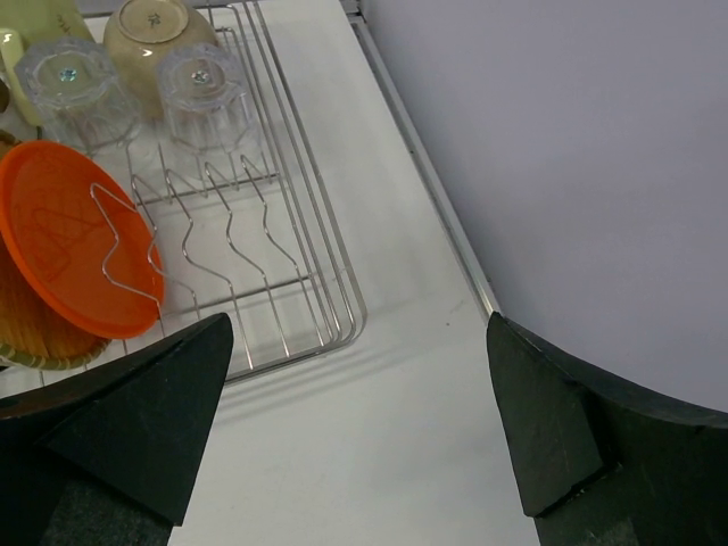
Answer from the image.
How far away along the pointing direction is the orange plate at (59, 238) from the gripper fingertips? In mm, please.
Answer:
125 millimeters
So is the pale yellow-green mug at (29, 22) left of the fingers, or right of them?
Answer:
left
Exercise: find the lateral displacement from the fingertips to the orange plate at (59, 238). In mm, please.
Answer:
left by 207 millimeters
is the woven yellow-brown plate at (39, 340) on the gripper's right side
True or false?
Answer:
false
How far forward must the end effector still travel before its fingertips draw even with the woven yellow-brown plate at (39, 340)? In mm, please.
Answer:
59 millimeters
Robot self-check: advance 100 millimeters in gripper direction; still short of the pale yellow-green mug at (29, 22)? True or false?
Answer:
true
